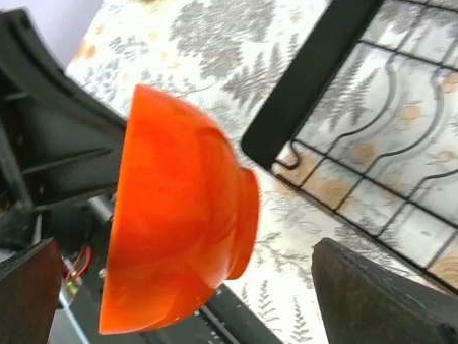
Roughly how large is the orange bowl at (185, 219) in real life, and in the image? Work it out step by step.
Actual size: about 8.5 cm
Edge pixels: (170, 323), (201, 112)
Apparent size = sqrt((201 - 170)^2 + (323 - 112)^2) = 213 px
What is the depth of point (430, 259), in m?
0.289
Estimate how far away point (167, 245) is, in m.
0.154
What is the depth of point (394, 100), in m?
0.333
